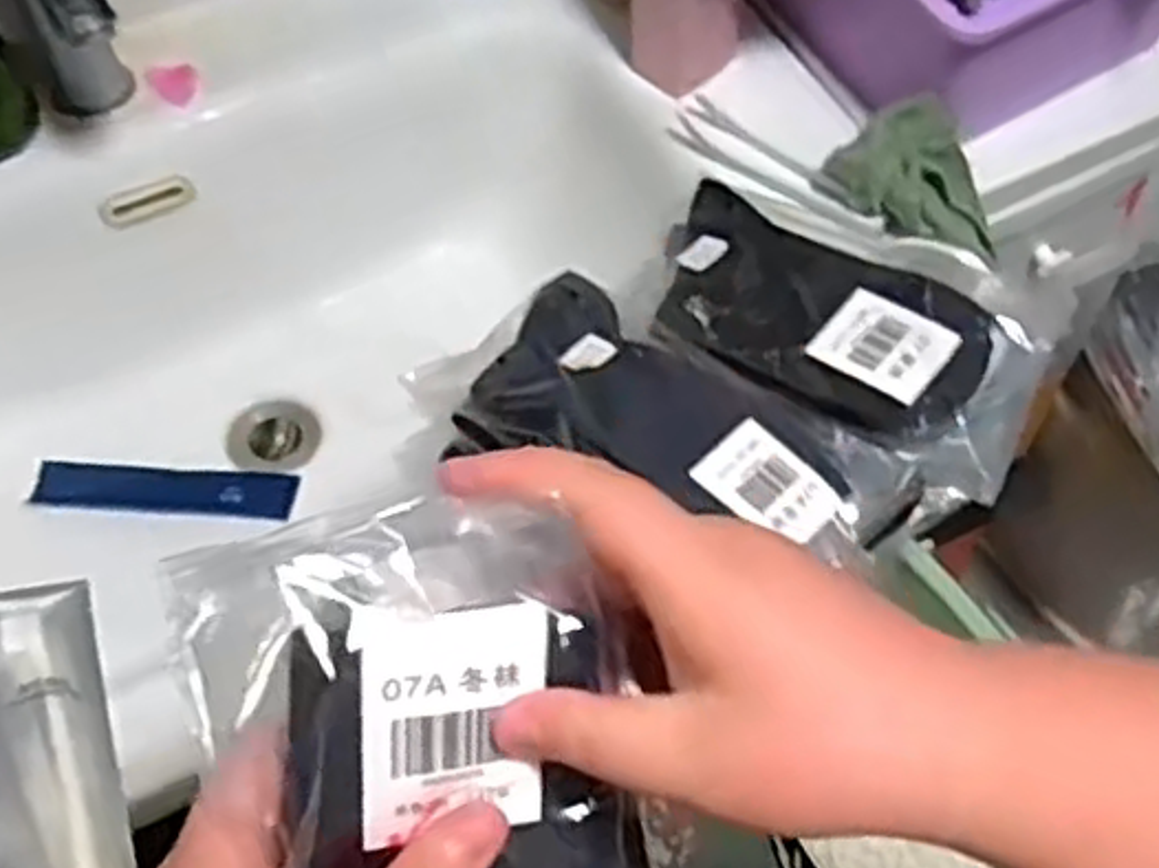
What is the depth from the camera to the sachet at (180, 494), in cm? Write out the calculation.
Opposite edges: (34, 482), (296, 497)
Actual size parallel to the image plane ~ 16.7 cm
Size in pixels = sqrt((296 - 34)**2 + (497 - 482)**2) = 262 px
Focal length ~ 1250 px
Depth = focal length * actual size / size in pixels = 1250 * 16.7 / 262 = 79.7 cm
